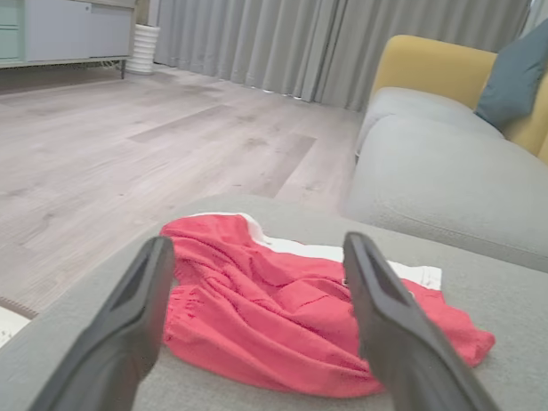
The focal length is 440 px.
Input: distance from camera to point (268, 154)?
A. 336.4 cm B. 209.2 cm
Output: B.
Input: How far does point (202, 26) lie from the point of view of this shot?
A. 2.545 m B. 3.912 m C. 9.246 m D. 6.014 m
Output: B.
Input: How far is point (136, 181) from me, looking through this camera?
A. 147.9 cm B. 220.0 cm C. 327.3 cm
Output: A.
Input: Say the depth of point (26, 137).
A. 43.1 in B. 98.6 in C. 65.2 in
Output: C.
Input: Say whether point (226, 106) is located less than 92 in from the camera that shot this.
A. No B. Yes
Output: A.
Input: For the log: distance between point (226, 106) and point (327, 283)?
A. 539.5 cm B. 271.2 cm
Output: B.
